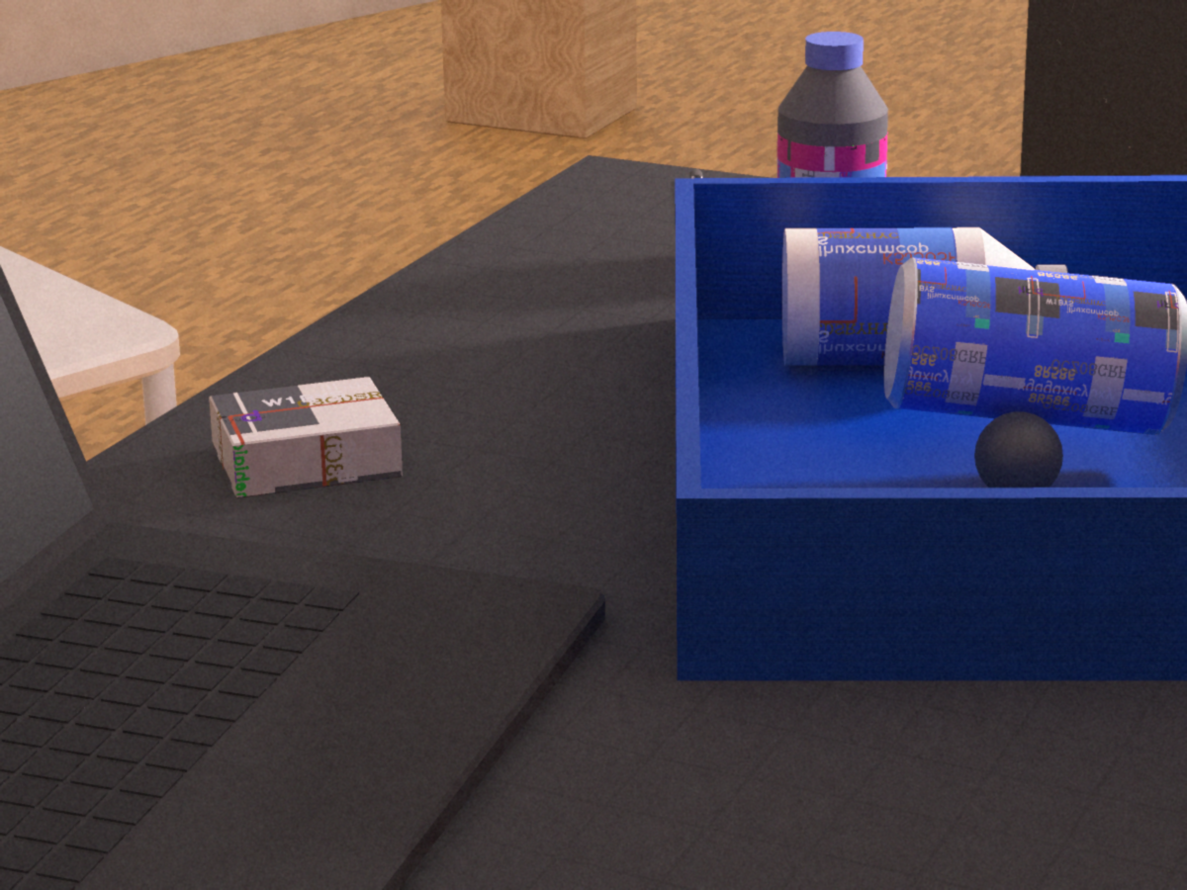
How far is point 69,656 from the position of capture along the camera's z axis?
3.383 ft

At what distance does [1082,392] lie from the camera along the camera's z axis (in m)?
1.168

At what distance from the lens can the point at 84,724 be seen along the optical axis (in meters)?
0.981

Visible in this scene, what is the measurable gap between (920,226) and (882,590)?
39.4 cm

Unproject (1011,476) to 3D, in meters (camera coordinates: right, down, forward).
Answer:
(0.177, 0.013, 1.160)

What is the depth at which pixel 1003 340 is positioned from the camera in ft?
3.811

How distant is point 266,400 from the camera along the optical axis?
1.235 meters

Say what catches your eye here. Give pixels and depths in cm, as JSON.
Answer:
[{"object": "can", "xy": [1036, 345], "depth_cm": 116.2}]

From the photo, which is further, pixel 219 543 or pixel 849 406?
pixel 849 406

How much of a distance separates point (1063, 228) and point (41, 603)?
1.854 ft

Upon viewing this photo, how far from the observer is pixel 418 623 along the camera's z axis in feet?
3.461

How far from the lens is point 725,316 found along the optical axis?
1393 millimetres

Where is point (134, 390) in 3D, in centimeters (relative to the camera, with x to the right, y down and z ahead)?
(-58.8, -7.0, 351.0)

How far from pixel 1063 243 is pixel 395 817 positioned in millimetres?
590

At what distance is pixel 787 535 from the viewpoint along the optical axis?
101.0 cm

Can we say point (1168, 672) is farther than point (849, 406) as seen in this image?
No

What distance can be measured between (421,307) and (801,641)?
1.498 ft

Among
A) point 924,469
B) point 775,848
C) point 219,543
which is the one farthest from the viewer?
point 924,469
